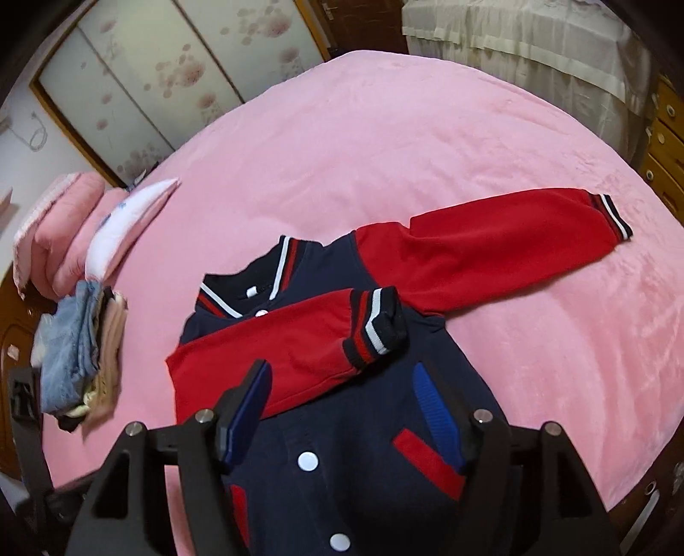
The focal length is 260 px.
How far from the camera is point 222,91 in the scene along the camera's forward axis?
1.398m

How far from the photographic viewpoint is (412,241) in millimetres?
244

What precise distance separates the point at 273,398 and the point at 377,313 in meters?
0.121

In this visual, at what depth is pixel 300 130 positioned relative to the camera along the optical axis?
0.506 m

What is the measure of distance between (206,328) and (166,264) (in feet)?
0.896

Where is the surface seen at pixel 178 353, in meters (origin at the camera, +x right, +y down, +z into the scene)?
(-0.215, 0.080, 0.287)

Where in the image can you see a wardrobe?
[171,64]

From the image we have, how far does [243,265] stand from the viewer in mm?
337

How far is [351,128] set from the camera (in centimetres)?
42.0

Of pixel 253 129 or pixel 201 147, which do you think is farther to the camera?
pixel 201 147

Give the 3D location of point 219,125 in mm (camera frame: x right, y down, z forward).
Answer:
(-589, -801, 963)

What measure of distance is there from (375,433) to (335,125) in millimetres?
522

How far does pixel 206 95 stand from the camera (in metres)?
1.375

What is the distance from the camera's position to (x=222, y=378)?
0.252 m

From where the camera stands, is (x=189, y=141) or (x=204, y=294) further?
(x=189, y=141)

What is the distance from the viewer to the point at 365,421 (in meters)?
0.185

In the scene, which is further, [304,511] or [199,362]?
[199,362]

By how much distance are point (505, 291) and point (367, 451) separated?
173 millimetres
